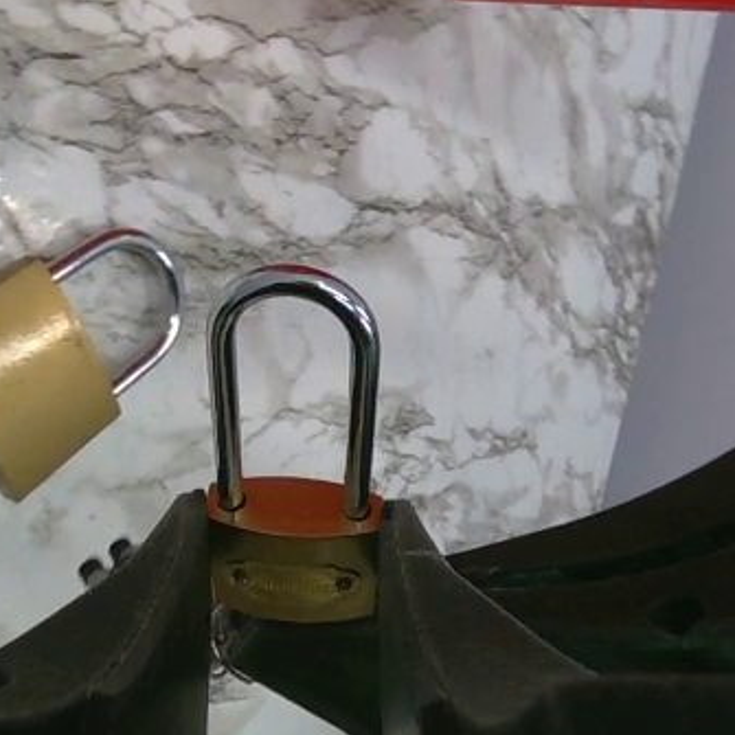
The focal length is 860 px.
Operator: Does the small brass padlock at (x=290, y=538) surpass 0.01m in width?
Robot: Yes.
